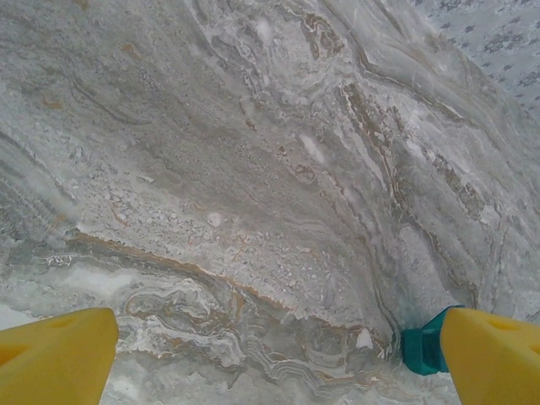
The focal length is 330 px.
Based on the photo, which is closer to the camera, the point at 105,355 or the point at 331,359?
the point at 105,355

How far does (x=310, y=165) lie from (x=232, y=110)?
8.4 centimetres

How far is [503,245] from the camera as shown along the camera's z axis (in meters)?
0.470

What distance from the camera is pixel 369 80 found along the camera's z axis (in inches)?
14.01

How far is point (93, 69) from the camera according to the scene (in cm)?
20.7

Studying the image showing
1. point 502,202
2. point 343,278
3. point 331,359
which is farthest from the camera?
point 502,202

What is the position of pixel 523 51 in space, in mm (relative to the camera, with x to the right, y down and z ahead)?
(377, -230, 495)

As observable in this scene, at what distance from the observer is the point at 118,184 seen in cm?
20.7

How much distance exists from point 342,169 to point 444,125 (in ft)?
0.670

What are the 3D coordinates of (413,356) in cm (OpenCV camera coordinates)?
(13.4, 14.8, 31.7)

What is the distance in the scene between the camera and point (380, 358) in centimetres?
30.8

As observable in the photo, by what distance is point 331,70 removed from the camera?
1.067 ft

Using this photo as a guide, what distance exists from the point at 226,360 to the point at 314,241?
11.6 centimetres

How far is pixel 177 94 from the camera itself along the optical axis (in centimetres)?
23.6

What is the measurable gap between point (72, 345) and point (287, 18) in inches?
12.29

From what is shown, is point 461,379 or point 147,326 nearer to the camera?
point 461,379

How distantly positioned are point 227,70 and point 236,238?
13.2cm

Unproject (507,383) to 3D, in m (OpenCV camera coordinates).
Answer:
(0.049, 0.038, 0.069)

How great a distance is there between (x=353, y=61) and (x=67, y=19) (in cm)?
25.8

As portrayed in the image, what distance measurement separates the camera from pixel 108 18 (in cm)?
21.7

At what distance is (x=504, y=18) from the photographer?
449 mm

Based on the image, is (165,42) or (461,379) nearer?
(461,379)

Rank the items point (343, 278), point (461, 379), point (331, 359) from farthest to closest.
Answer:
point (343, 278), point (331, 359), point (461, 379)
